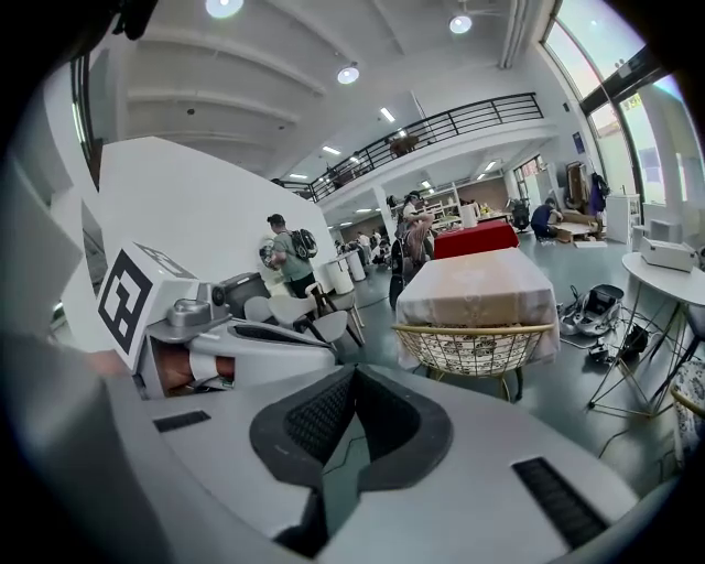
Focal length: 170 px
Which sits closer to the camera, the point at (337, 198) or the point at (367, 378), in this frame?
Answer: the point at (367, 378)
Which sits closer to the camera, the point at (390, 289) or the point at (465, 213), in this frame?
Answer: the point at (465, 213)
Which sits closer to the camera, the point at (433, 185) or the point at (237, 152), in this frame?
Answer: the point at (237, 152)
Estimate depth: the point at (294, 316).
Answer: 1.12 metres
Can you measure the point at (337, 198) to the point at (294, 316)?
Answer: 4.90 metres
